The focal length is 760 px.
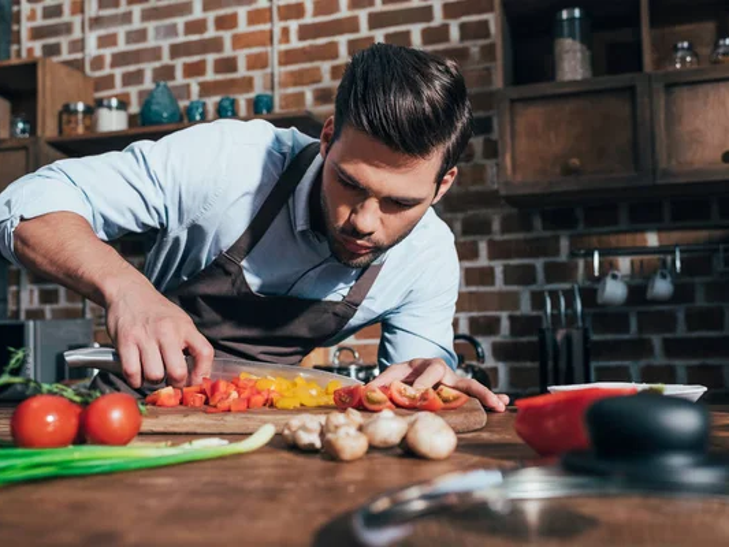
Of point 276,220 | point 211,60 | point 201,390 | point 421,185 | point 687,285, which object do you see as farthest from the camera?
point 211,60

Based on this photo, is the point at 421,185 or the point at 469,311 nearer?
the point at 421,185

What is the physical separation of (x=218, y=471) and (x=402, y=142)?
2.72 ft

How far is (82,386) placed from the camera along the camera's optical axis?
240 centimetres

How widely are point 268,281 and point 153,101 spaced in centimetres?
169

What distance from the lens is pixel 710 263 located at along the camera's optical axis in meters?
2.74

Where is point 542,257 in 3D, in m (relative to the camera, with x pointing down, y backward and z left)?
(-0.06, -2.90, -0.68)

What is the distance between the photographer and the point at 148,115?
317cm

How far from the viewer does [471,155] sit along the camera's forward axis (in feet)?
9.84

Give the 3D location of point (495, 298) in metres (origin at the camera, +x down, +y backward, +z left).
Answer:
(0.10, -2.94, -0.51)

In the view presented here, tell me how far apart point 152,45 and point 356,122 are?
2.36 metres

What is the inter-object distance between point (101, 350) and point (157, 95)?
2042 millimetres

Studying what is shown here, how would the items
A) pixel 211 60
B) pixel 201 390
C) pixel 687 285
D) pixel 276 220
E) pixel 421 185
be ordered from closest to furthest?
pixel 201 390, pixel 421 185, pixel 276 220, pixel 687 285, pixel 211 60

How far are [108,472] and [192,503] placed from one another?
0.50 feet

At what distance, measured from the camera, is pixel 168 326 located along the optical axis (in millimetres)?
1115

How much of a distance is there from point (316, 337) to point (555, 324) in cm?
128

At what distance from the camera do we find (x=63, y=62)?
143 inches

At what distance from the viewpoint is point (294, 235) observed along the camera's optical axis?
1769mm

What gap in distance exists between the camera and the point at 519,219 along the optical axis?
116 inches

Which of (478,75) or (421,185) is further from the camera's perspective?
(478,75)

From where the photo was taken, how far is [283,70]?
327cm

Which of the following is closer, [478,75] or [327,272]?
[327,272]

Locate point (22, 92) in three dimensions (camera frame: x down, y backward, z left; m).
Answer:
(-0.86, -3.58, 1.62)
